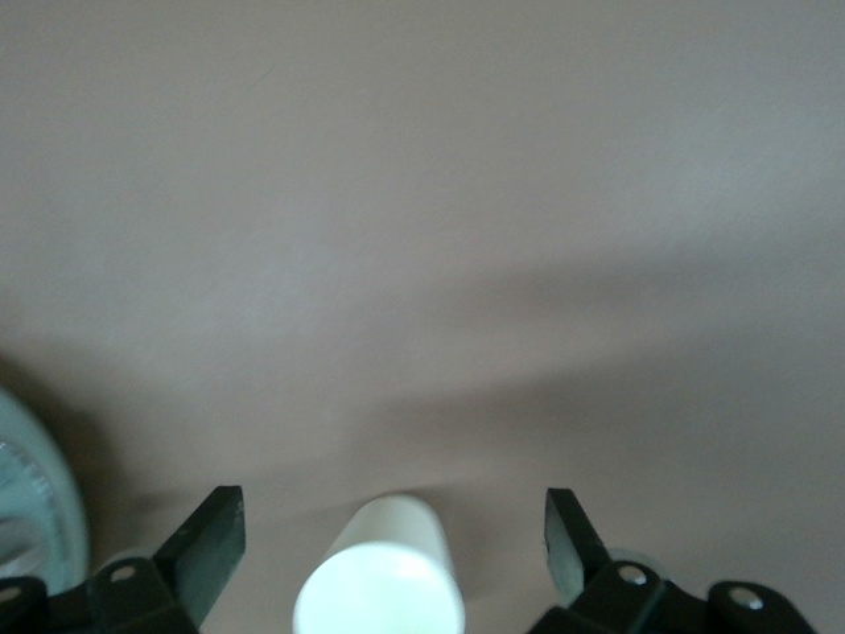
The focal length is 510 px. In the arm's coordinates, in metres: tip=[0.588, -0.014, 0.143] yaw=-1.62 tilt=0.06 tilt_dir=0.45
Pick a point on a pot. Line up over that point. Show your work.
Pot: pixel (33, 490)
Spot straight below the gripper: (417, 416)
Error right in the image ≈ -0.199 m
Error up in the image ≈ -0.026 m
Image right, in the arm's axes = (cos(yaw), sin(yaw)) = (cos(-1.62), sin(-1.62)) = (-0.049, -0.999)
Image up, in the arm's axes = (-sin(yaw), cos(yaw)) = (0.999, -0.049)
Move = error right × image right + error up × image up = -0.199 × (-0.049, -0.999) + (-0.026) × (0.999, -0.049) = (-0.016, 0.200) m
Target = tip + move = (0.588, -0.014) + (-0.016, 0.200) = (0.572, 0.186) m
Length of the move = √((-0.016)² + 0.200²) = 0.201 m
Already lined up (within 0.02 m)? 0.201 ≥ 0.02, so no
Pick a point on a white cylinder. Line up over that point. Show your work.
White cylinder: pixel (379, 575)
Spot straight below the gripper: (417, 416)
Error right in the image ≈ -0.014 m
Error up in the image ≈ -0.055 m
Image right, in the arm's axes = (cos(yaw), sin(yaw)) = (cos(-1.62), sin(-1.62)) = (-0.049, -0.999)
Image up, in the arm's axes = (-sin(yaw), cos(yaw)) = (0.999, -0.049)
Move = error right × image right + error up × image up = -0.014 × (-0.049, -0.999) + (-0.055) × (0.999, -0.049) = (-0.054, 0.017) m
Target = tip + move = (0.588, -0.014) + (-0.054, 0.017) = (0.534, 0.003) m
Length of the move = √((-0.054)² + 0.017²) = 0.057 m
Already lined up (within 0.02 m)? 0.057 ≥ 0.02, so no
